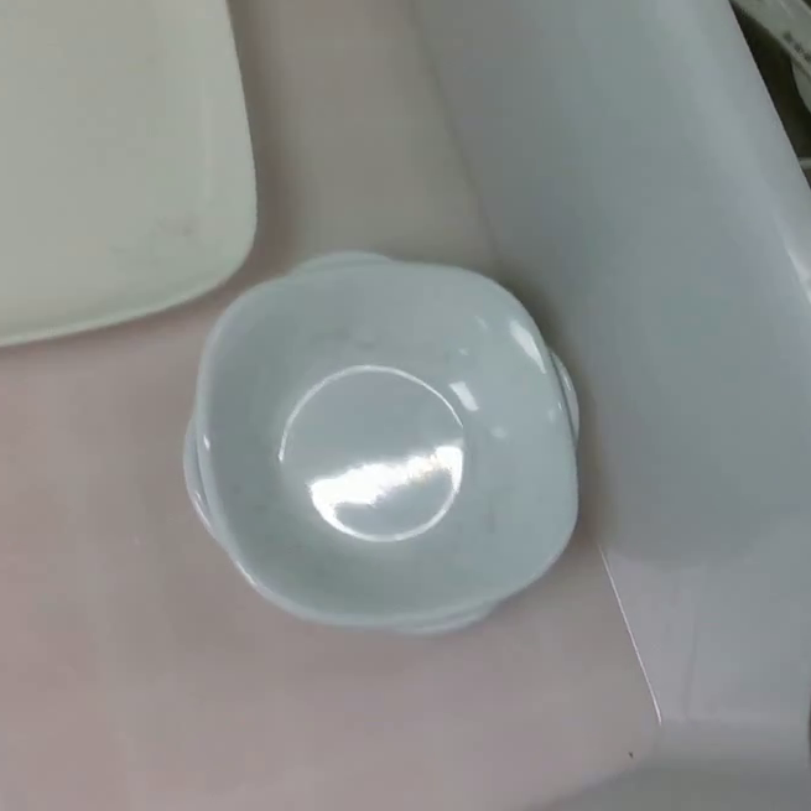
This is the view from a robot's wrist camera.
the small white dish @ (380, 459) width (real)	126 mm
